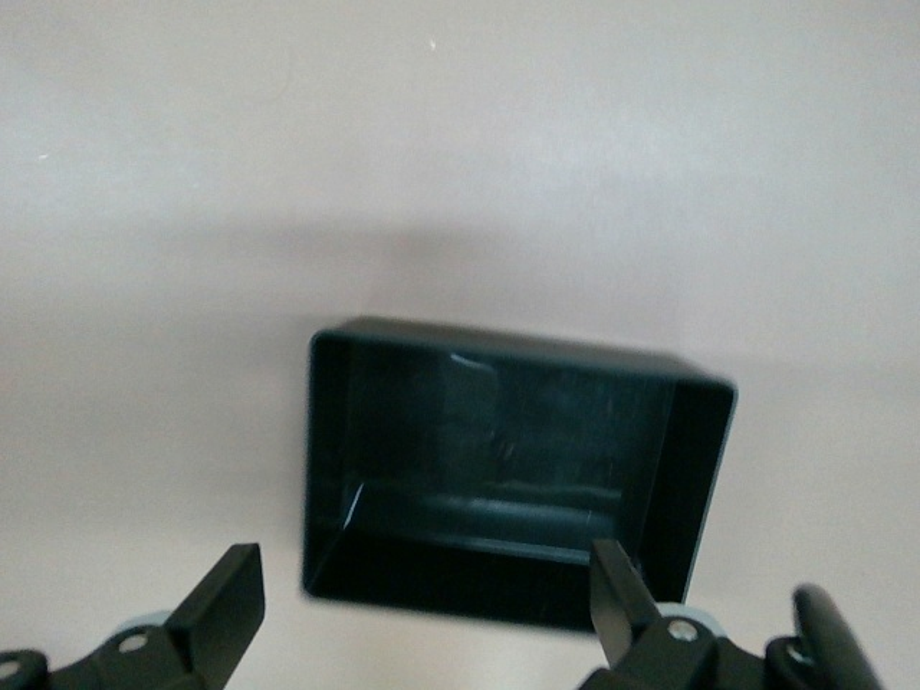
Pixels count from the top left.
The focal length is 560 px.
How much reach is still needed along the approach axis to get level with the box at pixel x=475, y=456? 36.2 centimeters
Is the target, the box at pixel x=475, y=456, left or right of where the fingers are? right
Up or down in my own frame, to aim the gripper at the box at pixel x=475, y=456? down
